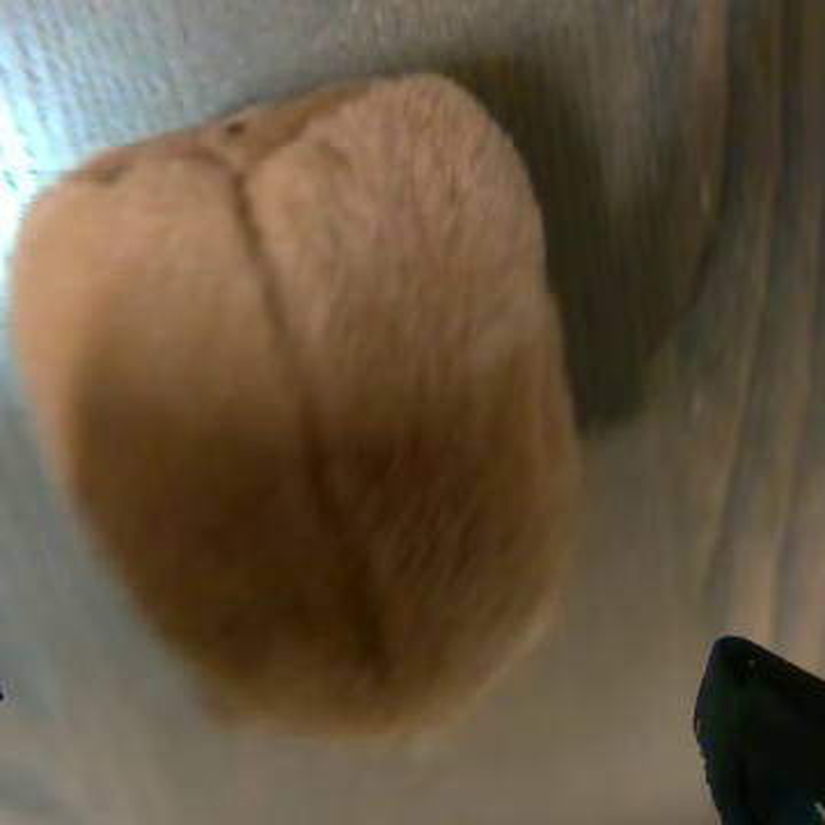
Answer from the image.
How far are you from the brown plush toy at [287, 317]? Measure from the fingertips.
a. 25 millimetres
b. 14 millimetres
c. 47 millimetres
c
